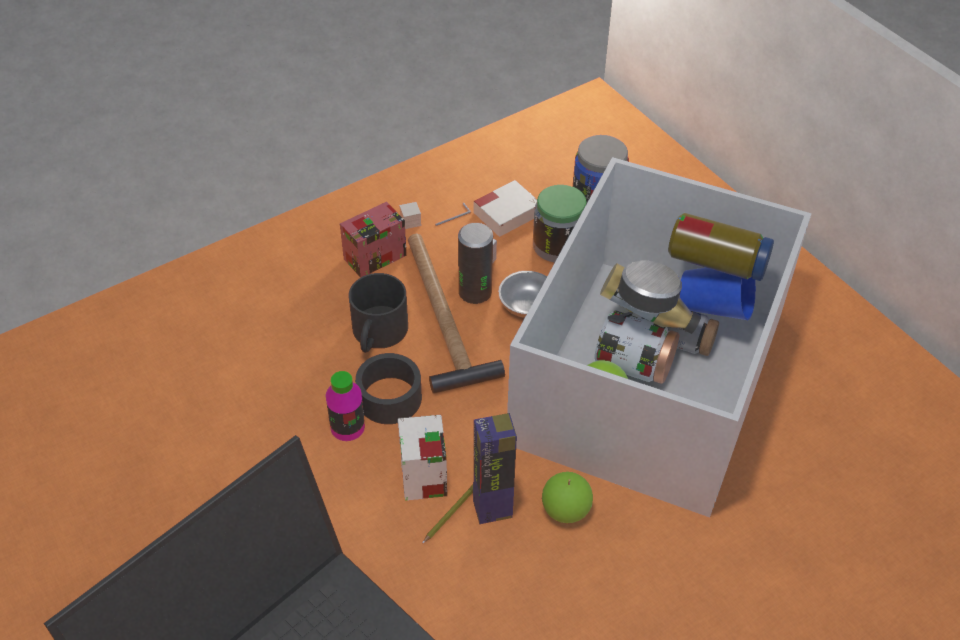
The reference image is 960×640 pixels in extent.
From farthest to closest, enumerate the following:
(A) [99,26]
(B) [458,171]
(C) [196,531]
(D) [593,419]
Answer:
(A) [99,26]
(B) [458,171]
(D) [593,419]
(C) [196,531]

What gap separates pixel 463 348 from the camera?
175.3 centimetres

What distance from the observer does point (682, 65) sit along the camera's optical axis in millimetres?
2035

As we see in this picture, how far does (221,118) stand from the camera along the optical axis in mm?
3431

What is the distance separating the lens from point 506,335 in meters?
1.801

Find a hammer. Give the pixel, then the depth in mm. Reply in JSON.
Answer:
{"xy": [449, 330], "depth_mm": 1773}

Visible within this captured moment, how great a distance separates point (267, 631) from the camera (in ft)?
4.794

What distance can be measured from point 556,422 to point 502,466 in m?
0.128

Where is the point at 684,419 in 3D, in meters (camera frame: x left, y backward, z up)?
(-0.256, -1.463, -0.124)

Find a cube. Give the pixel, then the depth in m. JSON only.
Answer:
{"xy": [410, 215], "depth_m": 1.933}

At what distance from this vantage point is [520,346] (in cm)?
149.9

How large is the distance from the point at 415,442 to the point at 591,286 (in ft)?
1.523

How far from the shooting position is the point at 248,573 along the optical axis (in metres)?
1.426

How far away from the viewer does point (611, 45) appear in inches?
86.25

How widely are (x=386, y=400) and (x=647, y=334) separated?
1.269 ft

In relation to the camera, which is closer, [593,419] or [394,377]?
[593,419]

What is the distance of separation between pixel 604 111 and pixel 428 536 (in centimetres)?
95.3

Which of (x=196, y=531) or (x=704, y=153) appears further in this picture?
(x=704, y=153)

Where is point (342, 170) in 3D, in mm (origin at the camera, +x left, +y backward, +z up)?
(386, -3284, 420)
